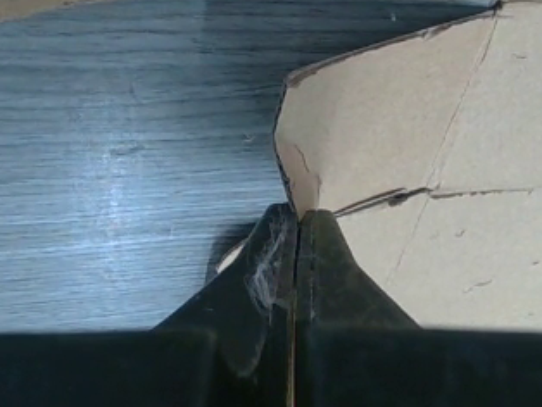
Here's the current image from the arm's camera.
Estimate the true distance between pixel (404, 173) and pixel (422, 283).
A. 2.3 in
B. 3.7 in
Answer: A
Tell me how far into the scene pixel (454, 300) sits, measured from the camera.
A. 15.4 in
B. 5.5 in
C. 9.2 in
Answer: C
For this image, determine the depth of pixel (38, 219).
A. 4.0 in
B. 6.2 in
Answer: B
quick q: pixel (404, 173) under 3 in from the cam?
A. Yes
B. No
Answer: B
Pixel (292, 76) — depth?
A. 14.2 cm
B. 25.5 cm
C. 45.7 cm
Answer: A
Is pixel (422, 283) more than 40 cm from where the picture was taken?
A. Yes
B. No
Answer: B
